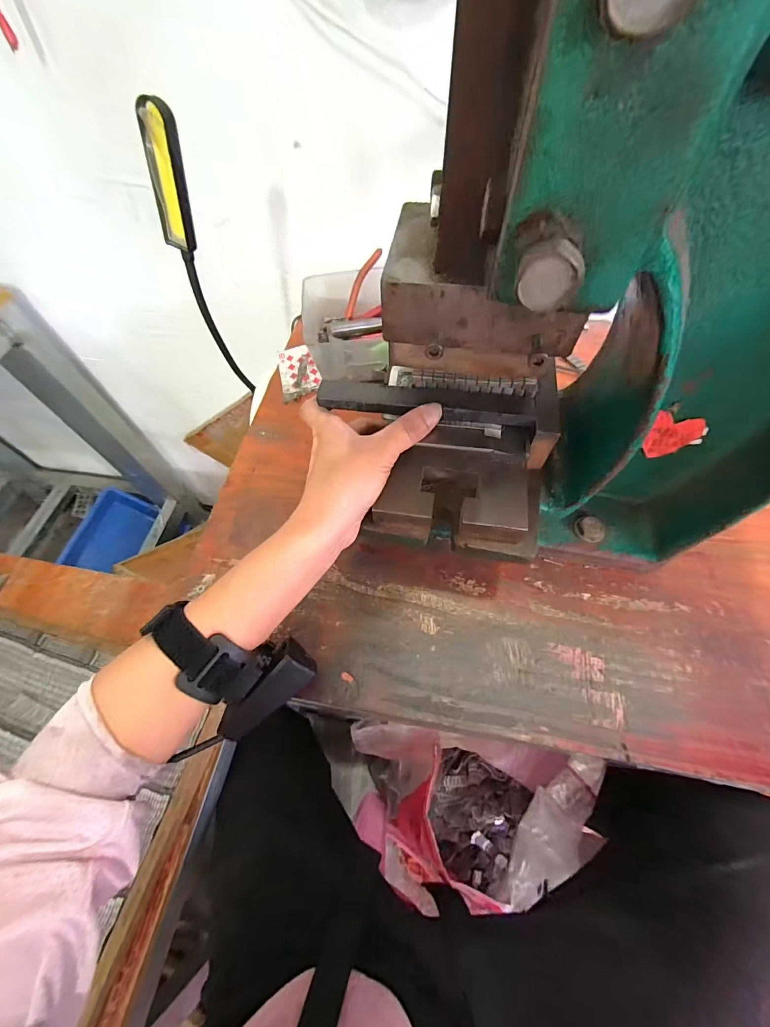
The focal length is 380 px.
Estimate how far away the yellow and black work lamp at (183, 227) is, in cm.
35.0
